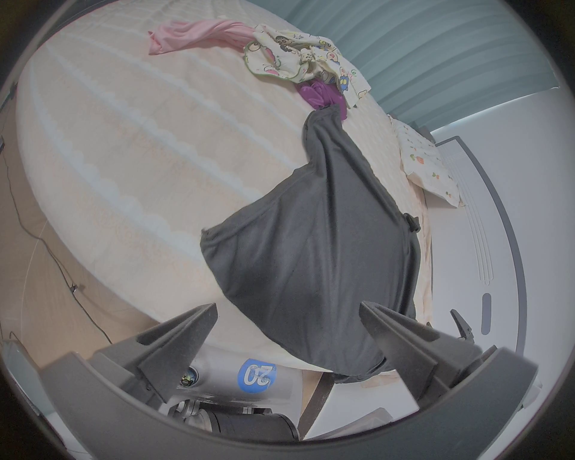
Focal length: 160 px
Point (356, 345) — depth?
[A] 0.200 metres
[B] 0.104 metres
=> [A] 0.200 metres
From this vantage point, how far off is point (258, 275)?
[A] 0.143 metres
[B] 0.284 metres
[C] 0.036 metres
[D] 0.072 metres
=> [A] 0.143 metres
When you look at this picture and think about how far things are from the camera, which would you say is nearer, point (218, 166) or point (241, 116)?
[A] point (241, 116)
[B] point (218, 166)
=> [B] point (218, 166)
From the camera's viewpoint, is point (258, 205) closer in than point (403, 144)?
[A] Yes
[B] No
=> [A] Yes
dist point (356, 345) to point (218, 166)?
[A] 0.315 metres
[B] 0.207 metres
[C] 0.136 metres
[D] 0.089 metres
=> [A] 0.315 metres
